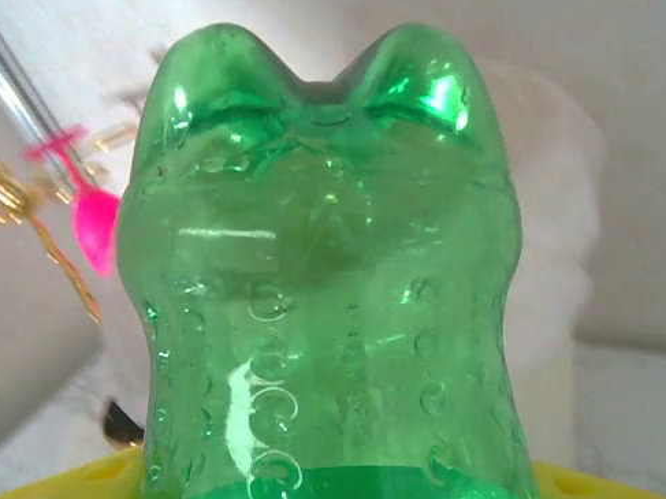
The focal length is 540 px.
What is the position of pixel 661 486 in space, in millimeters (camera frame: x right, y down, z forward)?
(243, 175, 382)

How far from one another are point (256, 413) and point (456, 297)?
3.0cm

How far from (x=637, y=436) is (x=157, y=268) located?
0.461m

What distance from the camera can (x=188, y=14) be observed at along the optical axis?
20.59 inches

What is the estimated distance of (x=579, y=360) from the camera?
500 millimetres

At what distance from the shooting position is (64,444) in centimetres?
65.5

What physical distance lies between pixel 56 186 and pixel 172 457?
0.536 meters

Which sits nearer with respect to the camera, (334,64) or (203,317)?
(203,317)

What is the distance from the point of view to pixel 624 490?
0.073 m

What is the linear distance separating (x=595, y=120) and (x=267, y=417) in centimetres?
40.0

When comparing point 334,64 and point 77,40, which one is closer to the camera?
point 334,64

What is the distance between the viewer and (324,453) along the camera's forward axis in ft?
0.203

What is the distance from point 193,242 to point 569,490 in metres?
0.063

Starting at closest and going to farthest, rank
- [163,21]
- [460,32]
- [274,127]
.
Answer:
[274,127] → [460,32] → [163,21]

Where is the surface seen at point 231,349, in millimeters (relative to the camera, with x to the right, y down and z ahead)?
(-13, 13, 69)

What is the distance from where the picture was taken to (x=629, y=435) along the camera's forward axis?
1.386 feet

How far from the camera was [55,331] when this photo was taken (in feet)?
2.705

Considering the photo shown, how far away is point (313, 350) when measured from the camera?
67 millimetres

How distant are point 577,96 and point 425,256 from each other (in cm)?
37.2

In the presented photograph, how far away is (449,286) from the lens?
0.239 ft

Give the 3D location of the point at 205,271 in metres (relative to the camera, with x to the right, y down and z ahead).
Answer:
(-0.017, 0.003, 0.072)

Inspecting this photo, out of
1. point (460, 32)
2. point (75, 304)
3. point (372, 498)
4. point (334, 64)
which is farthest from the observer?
point (75, 304)

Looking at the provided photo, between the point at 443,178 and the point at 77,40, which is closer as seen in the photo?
the point at 443,178
